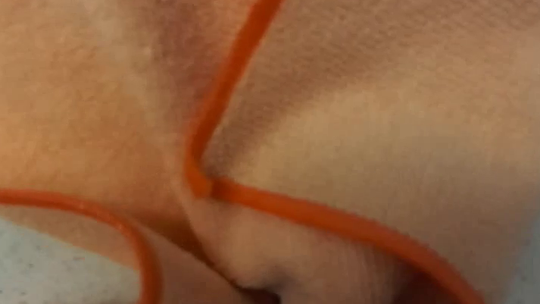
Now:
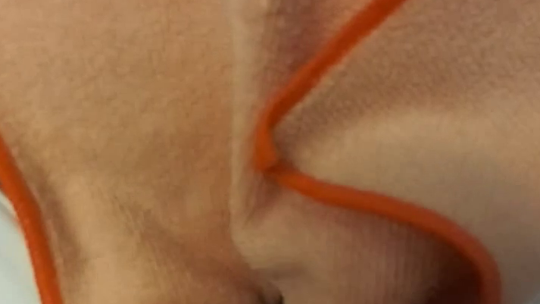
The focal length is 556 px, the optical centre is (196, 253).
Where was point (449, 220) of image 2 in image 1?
moved
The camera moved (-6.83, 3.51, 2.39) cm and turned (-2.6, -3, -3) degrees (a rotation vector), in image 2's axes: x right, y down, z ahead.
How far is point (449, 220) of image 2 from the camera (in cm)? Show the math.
Same point in image 1: it moved, so can't triangulate
Depth ≈ 11.8 cm
